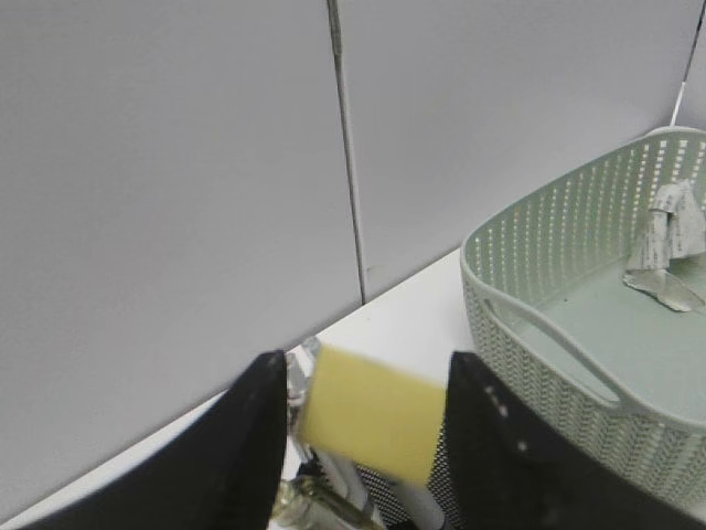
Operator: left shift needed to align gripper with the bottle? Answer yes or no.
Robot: yes
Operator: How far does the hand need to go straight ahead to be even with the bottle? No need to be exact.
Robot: approx. 3 cm
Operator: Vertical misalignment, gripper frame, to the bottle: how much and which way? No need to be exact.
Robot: down 6 cm
